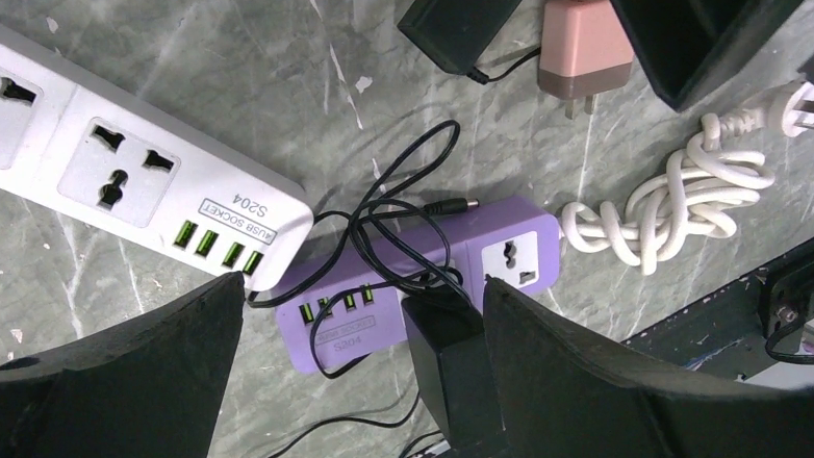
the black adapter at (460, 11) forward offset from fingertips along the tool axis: 11 cm
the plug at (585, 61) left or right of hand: Right
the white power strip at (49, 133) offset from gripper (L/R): Left by 11 cm
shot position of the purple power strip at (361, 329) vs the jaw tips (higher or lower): Lower
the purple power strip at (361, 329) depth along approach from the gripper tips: 3 cm
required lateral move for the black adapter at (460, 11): Right
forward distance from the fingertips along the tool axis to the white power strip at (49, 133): 5 cm
